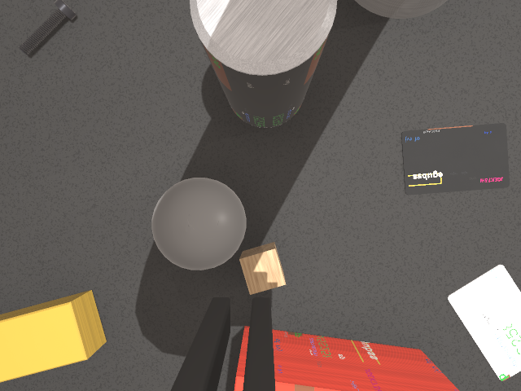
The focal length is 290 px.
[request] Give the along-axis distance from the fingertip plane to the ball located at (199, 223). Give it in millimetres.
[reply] 58
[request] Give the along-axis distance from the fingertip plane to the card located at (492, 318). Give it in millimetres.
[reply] 119
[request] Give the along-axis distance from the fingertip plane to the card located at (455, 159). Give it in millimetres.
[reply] 122
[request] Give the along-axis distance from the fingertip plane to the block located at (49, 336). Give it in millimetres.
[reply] 96
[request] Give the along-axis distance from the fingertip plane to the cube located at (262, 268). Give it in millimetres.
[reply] 95
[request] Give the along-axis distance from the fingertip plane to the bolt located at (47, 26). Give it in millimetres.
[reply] 121
